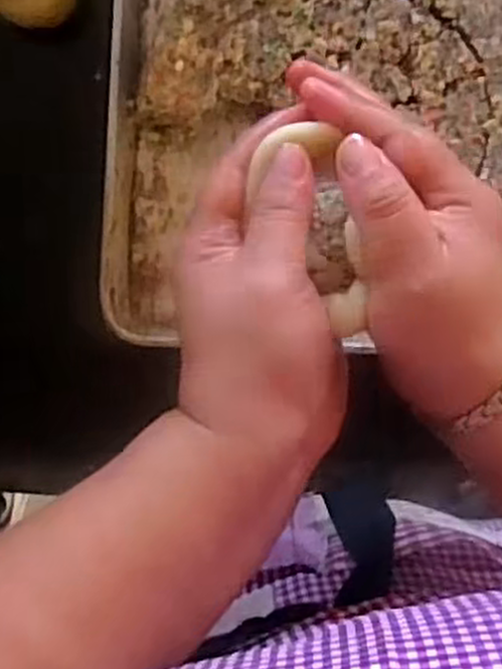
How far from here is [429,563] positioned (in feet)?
1.338

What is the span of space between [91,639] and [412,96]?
1.470 ft

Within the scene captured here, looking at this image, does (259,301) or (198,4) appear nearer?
(259,301)

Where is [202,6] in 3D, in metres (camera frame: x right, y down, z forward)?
(-0.037, -0.255, 0.597)

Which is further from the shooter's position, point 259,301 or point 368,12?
point 368,12

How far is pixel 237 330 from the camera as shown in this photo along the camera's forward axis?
297 millimetres

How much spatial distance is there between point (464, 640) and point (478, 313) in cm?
11.2

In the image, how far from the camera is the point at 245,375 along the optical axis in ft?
0.971

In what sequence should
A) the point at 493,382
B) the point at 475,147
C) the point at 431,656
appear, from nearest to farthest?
the point at 431,656 → the point at 493,382 → the point at 475,147

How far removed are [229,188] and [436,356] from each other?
0.107 metres

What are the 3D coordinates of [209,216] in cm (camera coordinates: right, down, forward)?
(-1.7, -4.9, 32.6)

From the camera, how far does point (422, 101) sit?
58.7cm

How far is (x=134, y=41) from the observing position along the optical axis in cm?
63.0

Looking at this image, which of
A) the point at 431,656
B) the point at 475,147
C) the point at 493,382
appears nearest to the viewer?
the point at 431,656

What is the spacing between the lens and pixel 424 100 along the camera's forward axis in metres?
0.587

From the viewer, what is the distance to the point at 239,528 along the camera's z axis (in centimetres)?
30.9

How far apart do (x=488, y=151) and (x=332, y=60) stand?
138mm

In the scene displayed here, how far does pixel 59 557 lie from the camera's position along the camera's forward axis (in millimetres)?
294

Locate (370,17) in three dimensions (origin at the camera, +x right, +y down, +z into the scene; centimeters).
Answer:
(9.3, -24.5, 58.8)

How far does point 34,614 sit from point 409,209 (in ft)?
0.626

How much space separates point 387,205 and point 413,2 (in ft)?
1.205

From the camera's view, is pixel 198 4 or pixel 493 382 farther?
pixel 198 4

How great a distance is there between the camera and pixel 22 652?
0.930 ft
